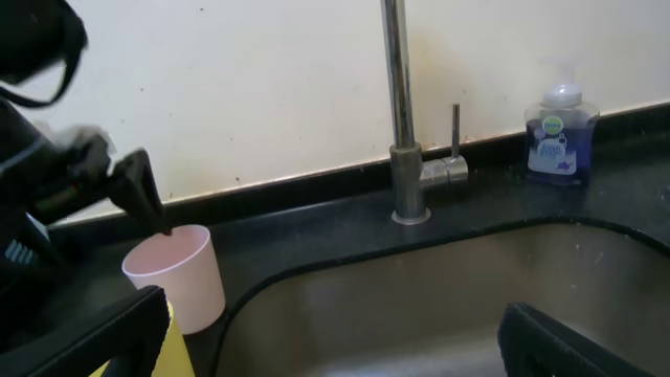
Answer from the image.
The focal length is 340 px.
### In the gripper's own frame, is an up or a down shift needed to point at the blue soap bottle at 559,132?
down

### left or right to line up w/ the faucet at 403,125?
right

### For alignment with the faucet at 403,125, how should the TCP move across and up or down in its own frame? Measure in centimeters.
right: 7.2 centimeters; down: 3.9 centimeters

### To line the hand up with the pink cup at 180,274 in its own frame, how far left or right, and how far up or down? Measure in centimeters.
left: 13.4 centimeters; down: 12.4 centimeters

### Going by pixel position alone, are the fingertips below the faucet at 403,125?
yes

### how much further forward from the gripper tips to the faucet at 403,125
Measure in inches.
11.9 inches

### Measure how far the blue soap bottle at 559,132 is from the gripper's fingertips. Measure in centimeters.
43.8 centimeters

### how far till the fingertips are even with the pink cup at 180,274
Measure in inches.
6.0 inches

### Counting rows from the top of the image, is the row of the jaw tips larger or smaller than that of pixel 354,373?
smaller

